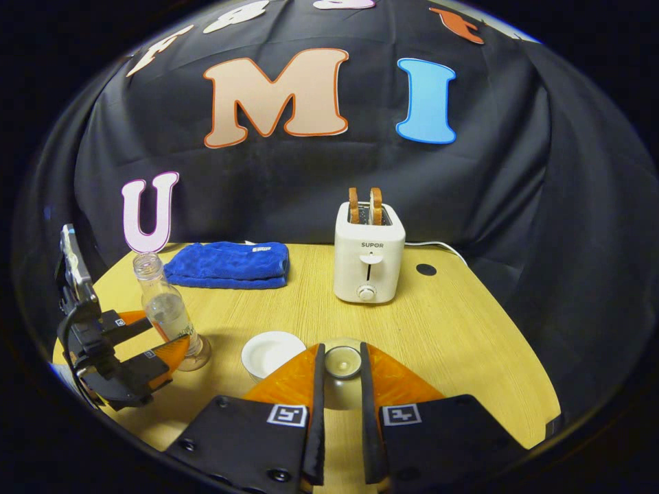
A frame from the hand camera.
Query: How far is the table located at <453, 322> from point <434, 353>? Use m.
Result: 0.098 m.
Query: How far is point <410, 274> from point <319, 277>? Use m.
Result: 0.228 m.
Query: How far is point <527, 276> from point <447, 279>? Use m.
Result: 0.415 m.
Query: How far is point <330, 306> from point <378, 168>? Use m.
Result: 0.410 m.
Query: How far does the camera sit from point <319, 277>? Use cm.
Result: 52.1 cm.
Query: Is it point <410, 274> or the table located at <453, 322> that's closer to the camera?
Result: The table located at <453, 322>.
